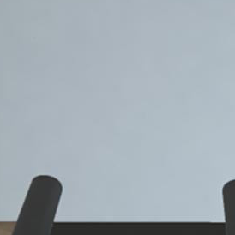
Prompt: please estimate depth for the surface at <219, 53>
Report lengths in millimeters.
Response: Estimated at 193 mm.

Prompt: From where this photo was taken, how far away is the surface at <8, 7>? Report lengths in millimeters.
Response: Maybe 195 mm.

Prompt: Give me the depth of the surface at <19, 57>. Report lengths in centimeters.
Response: The camera is 21.1 cm from the surface at <19, 57>.

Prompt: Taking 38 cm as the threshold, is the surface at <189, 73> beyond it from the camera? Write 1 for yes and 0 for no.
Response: 0

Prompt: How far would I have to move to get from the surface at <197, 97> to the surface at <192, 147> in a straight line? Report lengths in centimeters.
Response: 3.5 cm or so.

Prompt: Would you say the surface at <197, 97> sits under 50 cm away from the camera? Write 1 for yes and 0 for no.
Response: 1

